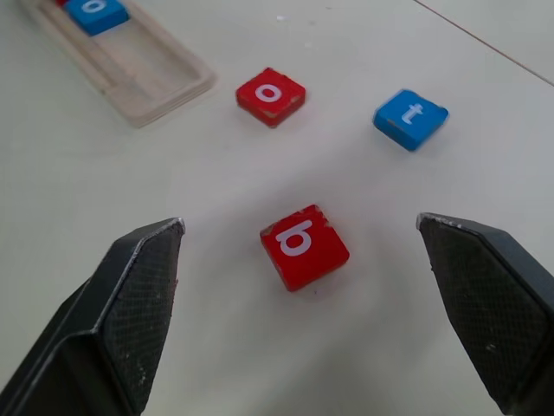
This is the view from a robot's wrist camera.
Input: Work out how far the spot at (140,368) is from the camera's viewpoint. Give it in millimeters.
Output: Depth: 68 mm.
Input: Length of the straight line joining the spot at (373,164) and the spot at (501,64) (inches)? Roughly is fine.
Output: Straight line: 5 in.
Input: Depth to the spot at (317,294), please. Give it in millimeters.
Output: Roughly 145 mm from the viewpoint.
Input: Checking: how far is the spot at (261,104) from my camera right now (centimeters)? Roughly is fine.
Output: Maybe 20 cm.
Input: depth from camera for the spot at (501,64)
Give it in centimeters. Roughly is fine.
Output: Looks like 22 cm.
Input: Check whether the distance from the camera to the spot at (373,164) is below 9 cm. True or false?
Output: false
